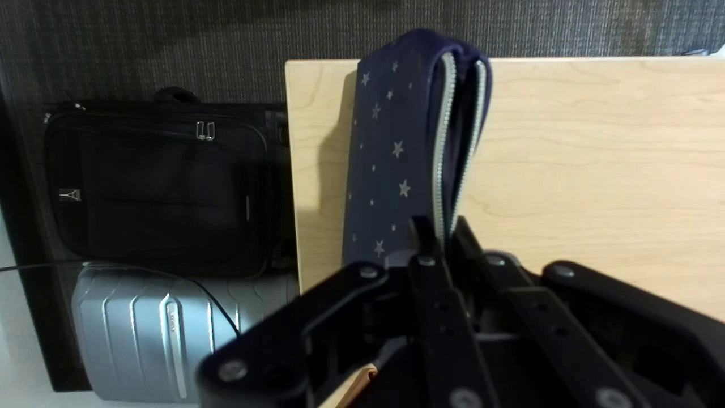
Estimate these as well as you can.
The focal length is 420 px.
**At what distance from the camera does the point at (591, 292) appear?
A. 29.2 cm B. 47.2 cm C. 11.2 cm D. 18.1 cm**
C

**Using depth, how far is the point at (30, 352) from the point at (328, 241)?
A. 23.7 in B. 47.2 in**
B

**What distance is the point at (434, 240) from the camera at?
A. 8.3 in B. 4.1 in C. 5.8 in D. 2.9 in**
C

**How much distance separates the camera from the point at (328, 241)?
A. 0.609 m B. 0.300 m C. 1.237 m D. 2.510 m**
B

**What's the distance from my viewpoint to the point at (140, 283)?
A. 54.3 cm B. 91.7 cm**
B

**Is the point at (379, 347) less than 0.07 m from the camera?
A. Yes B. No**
B

